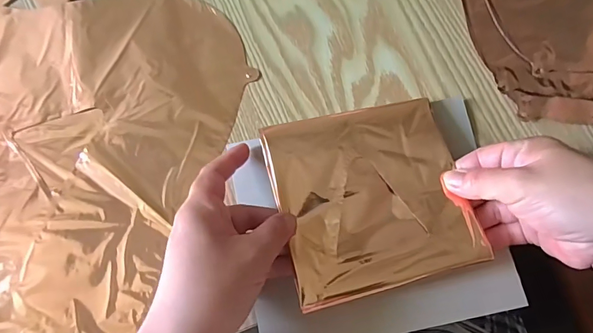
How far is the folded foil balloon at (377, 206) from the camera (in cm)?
30.4
